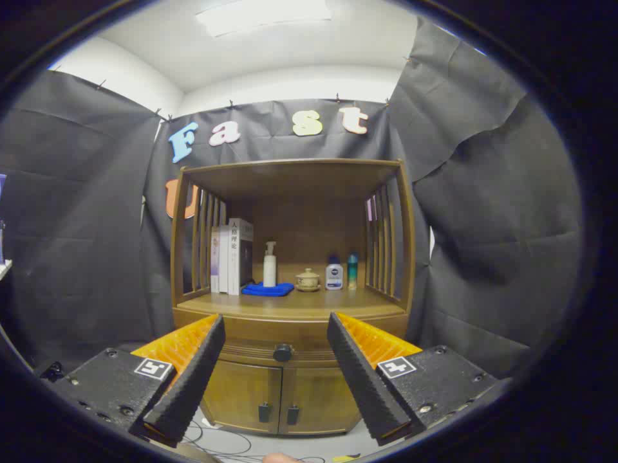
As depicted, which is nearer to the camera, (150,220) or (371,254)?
(371,254)

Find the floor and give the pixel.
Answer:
(247, 444)

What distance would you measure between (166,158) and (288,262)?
4.059 ft

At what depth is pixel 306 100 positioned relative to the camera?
1.364 m

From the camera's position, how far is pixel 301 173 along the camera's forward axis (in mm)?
535

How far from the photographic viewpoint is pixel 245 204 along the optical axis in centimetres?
78.4

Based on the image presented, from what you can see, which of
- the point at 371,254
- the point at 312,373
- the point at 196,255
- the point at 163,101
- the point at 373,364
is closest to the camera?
the point at 373,364

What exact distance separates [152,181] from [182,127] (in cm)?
61.3

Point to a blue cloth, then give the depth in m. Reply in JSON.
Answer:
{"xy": [263, 291], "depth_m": 0.608}

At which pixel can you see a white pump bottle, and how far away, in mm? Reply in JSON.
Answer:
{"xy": [269, 263], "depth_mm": 712}

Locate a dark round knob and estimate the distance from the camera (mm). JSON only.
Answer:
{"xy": [282, 352], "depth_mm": 325}

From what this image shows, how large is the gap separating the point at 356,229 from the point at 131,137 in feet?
5.070

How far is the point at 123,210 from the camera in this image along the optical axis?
83.7 cm

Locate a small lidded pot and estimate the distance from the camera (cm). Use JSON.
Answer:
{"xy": [307, 280], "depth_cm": 67.4}

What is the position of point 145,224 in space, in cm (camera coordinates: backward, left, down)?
(-102.4, 104.0, -5.7)

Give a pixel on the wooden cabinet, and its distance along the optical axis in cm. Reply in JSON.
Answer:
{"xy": [289, 308], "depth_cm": 47.0}

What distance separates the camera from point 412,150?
1.095 m

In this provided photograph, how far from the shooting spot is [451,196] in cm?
85.4

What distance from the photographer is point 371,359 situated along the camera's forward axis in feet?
0.278

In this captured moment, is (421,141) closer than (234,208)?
No

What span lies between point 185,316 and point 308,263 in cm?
48.2

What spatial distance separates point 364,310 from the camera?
1.455 feet

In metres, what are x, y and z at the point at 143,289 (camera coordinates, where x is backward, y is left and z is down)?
(-0.927, 1.008, 0.414)
